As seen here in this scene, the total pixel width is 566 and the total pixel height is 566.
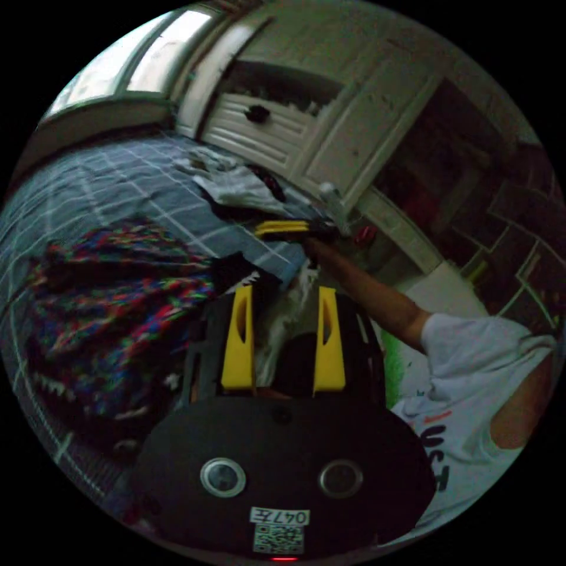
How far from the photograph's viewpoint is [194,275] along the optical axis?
15.40 inches

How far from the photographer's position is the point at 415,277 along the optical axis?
4.889 ft

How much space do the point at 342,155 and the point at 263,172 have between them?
0.655 meters

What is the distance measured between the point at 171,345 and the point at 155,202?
0.604 meters

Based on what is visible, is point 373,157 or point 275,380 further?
point 373,157

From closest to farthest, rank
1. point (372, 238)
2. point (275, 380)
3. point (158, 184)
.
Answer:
point (275, 380) < point (158, 184) < point (372, 238)

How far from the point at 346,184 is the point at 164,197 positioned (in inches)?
50.69

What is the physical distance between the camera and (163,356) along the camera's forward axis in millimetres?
245

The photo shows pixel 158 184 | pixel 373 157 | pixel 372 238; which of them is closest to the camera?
pixel 158 184

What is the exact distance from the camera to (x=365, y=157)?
0.981 m

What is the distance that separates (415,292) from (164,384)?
6.474 feet

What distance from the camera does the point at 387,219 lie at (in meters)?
1.230

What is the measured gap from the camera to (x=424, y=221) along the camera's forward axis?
3.899 feet

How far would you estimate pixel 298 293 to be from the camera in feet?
1.972

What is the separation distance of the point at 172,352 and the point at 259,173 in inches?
48.54

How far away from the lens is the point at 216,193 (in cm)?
62.5

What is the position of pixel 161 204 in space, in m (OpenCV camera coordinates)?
(-0.505, -0.341, 0.511)

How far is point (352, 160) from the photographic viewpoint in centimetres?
103.2

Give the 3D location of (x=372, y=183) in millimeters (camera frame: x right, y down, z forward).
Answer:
(740, -888, 1125)

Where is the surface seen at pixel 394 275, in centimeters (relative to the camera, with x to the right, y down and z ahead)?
(131.5, -15.1, 174.6)

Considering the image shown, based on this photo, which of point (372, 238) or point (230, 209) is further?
point (372, 238)

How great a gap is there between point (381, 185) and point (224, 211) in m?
1.577

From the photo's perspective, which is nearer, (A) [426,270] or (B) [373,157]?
(B) [373,157]
